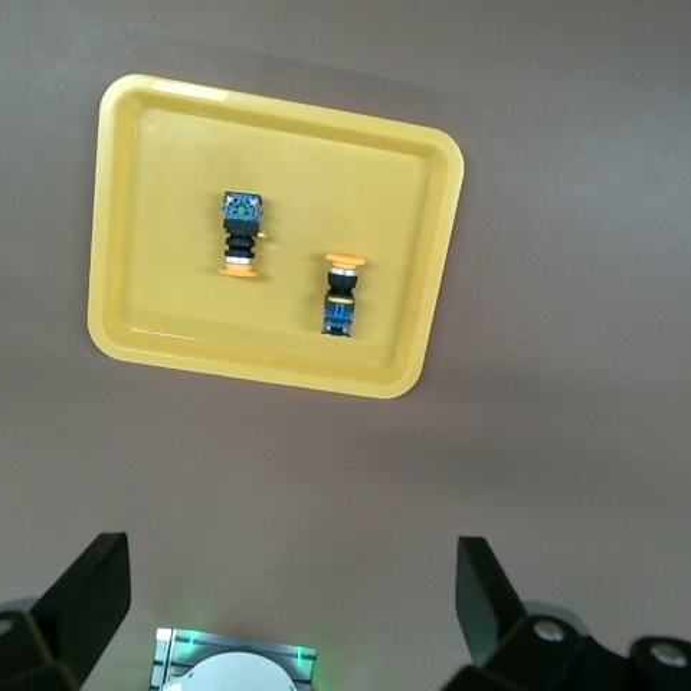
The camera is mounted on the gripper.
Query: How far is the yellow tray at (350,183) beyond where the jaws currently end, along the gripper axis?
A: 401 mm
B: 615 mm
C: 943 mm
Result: A
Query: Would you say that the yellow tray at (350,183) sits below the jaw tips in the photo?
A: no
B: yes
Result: A
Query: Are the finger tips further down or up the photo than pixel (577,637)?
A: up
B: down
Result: A
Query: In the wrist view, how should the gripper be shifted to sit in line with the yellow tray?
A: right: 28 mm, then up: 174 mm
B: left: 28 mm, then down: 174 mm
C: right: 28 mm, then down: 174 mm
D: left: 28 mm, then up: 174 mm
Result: A
